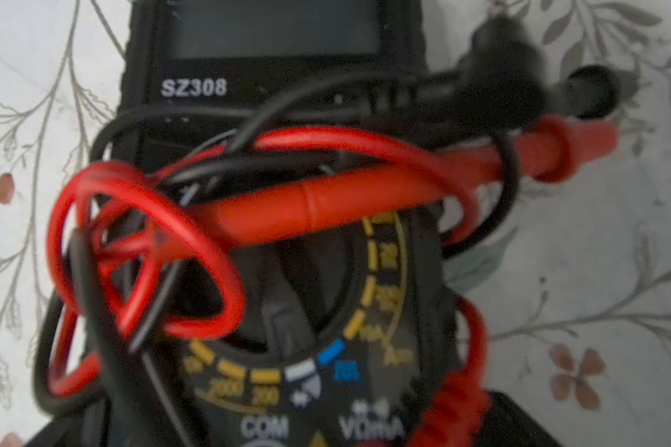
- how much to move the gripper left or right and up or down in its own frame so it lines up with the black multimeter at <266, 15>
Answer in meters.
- Move the gripper 0.008m left and 0.074m up.
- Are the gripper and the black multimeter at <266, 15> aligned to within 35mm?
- no
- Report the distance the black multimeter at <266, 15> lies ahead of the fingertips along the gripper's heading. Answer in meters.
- The black multimeter at <266, 15> is 0.040m ahead.
